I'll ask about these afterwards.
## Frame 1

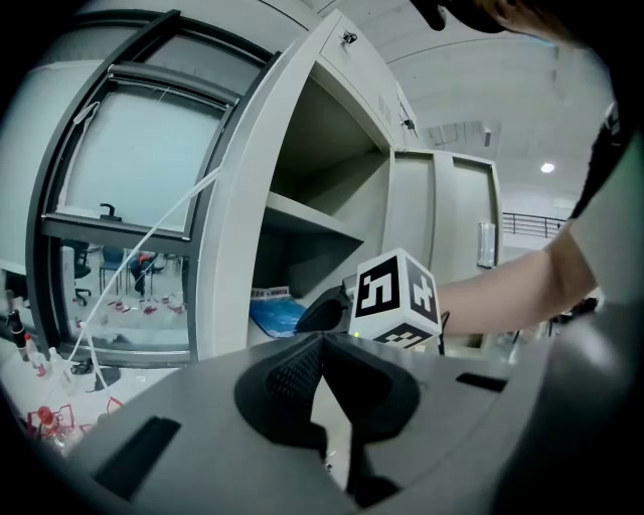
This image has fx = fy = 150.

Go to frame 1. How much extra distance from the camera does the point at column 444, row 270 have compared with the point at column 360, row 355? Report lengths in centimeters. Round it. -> 18 cm
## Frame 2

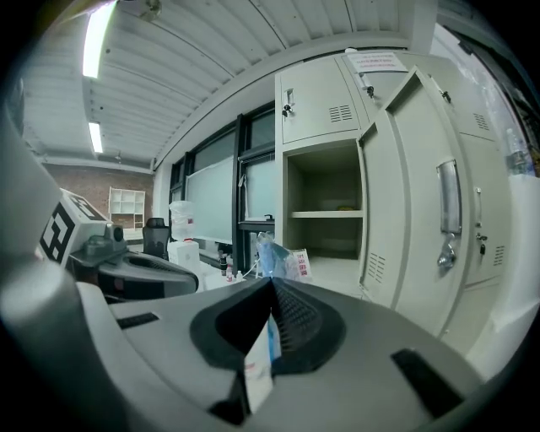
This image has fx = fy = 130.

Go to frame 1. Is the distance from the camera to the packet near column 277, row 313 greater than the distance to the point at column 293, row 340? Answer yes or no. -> yes
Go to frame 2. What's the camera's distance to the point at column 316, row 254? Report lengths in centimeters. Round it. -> 63 cm
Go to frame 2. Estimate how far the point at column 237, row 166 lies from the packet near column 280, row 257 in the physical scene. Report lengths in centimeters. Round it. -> 160 cm
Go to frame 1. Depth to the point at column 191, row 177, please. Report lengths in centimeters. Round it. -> 56 cm
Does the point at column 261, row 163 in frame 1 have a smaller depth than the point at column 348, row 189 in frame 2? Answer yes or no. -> yes
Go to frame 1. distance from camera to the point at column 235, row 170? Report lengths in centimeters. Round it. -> 10 cm
